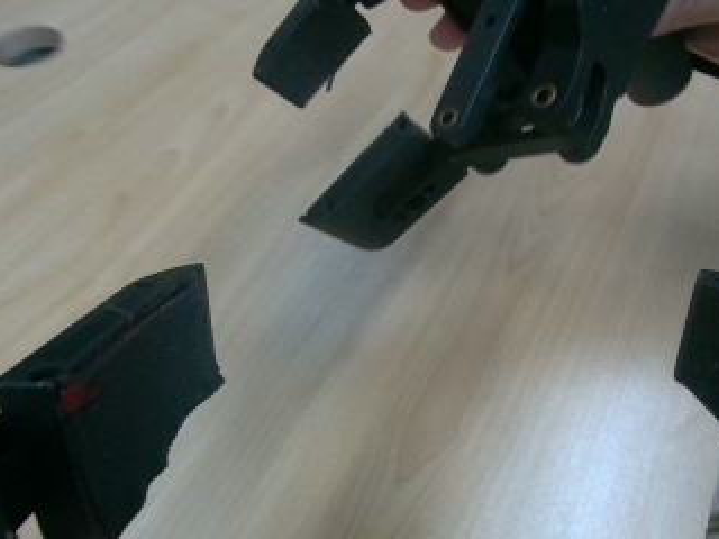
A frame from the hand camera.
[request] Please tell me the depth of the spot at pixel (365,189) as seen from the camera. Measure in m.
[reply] 0.130m
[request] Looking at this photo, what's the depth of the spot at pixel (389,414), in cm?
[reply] 22.9cm
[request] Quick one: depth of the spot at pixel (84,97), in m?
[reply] 0.347m
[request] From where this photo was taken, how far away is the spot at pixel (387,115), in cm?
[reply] 33.3cm
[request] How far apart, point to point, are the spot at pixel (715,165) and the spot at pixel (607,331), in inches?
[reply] 6.3in
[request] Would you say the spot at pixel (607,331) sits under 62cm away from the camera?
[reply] Yep
